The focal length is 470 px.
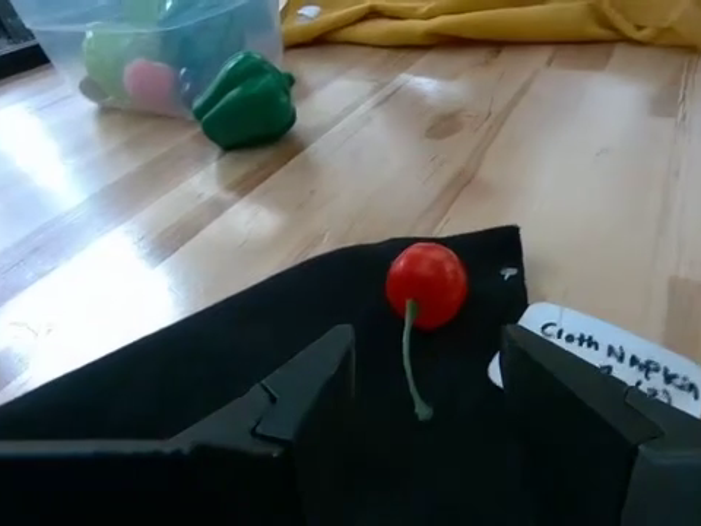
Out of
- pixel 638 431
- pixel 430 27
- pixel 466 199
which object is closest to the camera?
pixel 638 431

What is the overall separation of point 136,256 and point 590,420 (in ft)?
0.626

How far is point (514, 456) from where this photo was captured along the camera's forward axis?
0.344 feet

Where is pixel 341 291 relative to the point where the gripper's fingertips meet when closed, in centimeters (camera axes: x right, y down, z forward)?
(-2.3, -1.1, 4.5)

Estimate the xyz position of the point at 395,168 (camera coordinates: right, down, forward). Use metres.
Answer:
(0.022, -0.046, 0.230)

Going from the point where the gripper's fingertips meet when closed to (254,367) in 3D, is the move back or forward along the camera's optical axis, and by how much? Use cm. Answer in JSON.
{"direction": "forward", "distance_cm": 2.3}

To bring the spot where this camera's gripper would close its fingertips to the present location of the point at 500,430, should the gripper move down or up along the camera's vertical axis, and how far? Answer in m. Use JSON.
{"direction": "down", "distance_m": 0.020}

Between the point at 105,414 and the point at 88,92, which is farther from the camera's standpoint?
the point at 88,92

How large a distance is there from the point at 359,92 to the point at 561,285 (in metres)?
0.218

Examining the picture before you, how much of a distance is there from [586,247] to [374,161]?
11.5 cm

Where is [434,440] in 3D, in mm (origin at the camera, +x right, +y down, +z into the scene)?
(20, 43, 112)

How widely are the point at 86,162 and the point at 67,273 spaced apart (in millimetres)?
119

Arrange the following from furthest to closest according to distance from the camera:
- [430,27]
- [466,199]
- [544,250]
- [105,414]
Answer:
1. [430,27]
2. [466,199]
3. [544,250]
4. [105,414]

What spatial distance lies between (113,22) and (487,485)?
32.9cm

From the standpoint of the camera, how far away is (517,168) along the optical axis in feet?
0.691

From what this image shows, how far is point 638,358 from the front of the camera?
0.388 ft

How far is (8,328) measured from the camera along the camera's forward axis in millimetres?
184

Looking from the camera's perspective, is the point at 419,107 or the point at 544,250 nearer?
the point at 544,250

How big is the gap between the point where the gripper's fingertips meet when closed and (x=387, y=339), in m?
0.029

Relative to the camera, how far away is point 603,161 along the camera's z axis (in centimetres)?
20.4

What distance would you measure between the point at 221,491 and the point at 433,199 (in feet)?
0.575

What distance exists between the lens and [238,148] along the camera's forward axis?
0.278 meters

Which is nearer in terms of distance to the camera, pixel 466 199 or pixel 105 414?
pixel 105 414

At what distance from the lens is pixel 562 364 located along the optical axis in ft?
0.265

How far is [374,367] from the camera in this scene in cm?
12.9

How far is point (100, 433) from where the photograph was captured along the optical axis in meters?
0.117

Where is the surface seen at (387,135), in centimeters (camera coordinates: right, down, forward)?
(2.1, -7.1, 26.1)
